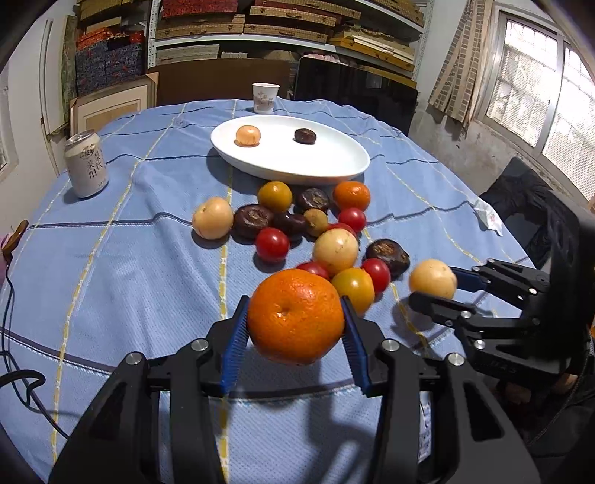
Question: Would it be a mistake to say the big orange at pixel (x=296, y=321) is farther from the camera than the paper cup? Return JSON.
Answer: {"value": "yes"}

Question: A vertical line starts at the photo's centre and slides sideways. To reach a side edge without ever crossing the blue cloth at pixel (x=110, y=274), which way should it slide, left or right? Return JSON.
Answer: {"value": "right"}

